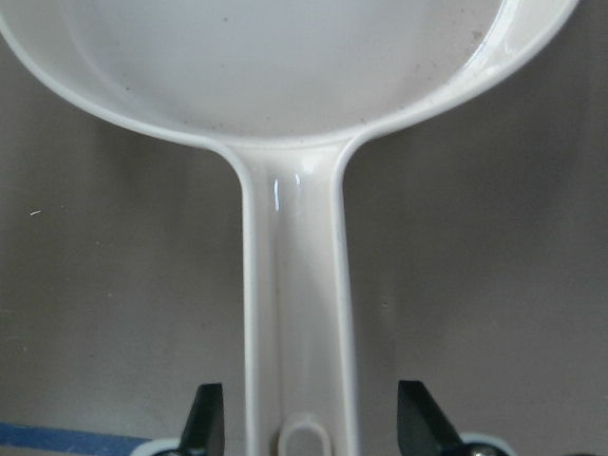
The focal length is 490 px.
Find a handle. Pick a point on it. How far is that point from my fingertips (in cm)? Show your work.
Where the fingertips would meet: pixel (308, 407), depth ≈ 16.0 cm
Handle: pixel (299, 347), depth ≈ 13.3 cm
Forward = object depth - fingertip depth = 13.3 - 16.0 = -2.7 cm
Right of the fingertips ≈ -0.4 cm
Down from the fingertips ≈ -2.6 cm
Distance = √(forward² + right² + down²) = √((-2.7)² + (-0.4)² + (-2.6)²) = 3.8 cm
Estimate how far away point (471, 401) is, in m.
0.20
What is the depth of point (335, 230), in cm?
13.7
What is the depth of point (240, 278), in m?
0.21
